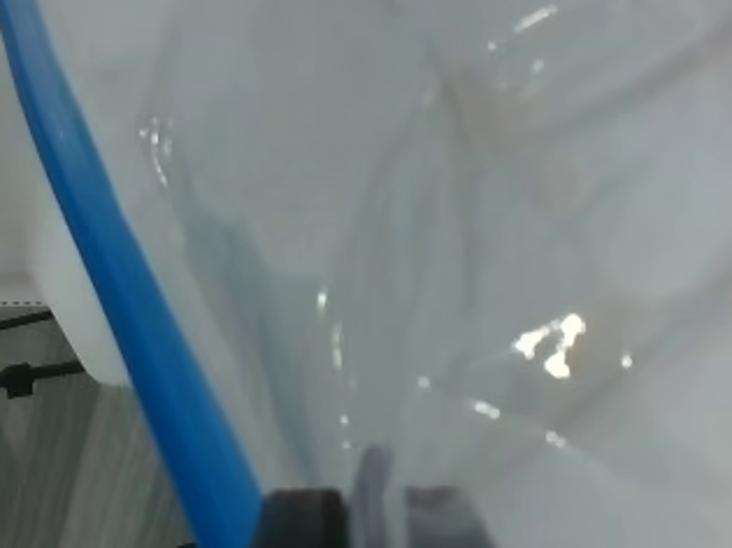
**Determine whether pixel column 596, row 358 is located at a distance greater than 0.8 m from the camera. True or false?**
false

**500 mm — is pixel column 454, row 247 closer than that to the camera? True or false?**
true

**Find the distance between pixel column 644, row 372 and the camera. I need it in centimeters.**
I'd estimate 30.7 cm.

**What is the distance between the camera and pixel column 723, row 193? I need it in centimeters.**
The camera is 30.5 cm from pixel column 723, row 193.

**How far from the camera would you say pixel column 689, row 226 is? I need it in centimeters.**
About 30.9 cm from the camera.

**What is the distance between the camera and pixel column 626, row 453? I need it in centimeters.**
That's 30.5 cm.

